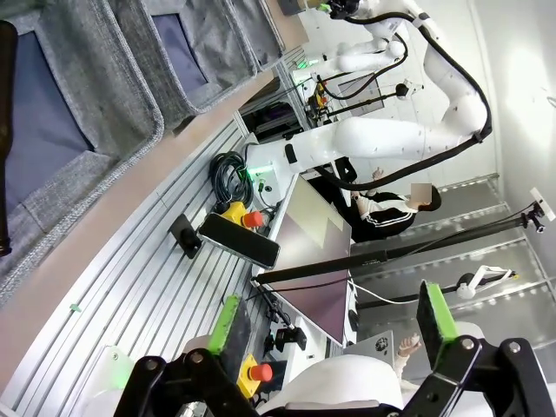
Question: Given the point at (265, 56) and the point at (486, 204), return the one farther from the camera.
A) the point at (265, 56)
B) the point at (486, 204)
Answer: B

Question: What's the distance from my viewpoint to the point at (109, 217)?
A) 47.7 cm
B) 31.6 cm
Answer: B

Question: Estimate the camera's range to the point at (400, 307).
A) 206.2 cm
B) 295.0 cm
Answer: B

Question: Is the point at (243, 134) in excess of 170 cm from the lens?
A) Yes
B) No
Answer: B

